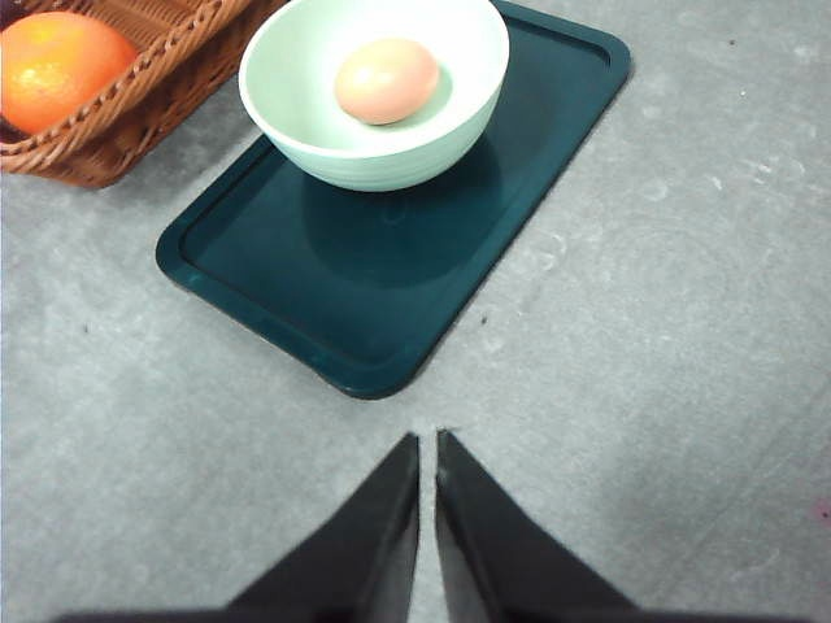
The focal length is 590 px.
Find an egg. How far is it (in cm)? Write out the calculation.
Position in the image: (386, 81)
Endpoints: (338, 104), (434, 56)
Size in the image = sqrt((434 - 338)^2 + (104 - 56)^2) = 107 px
Real size ≈ 5.7 cm
Distance = focal length * real size / size in the image = 590 * 5.7 / 107 = 31.4 cm
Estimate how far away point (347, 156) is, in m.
0.26
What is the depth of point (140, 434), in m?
0.28
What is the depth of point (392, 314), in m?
0.29
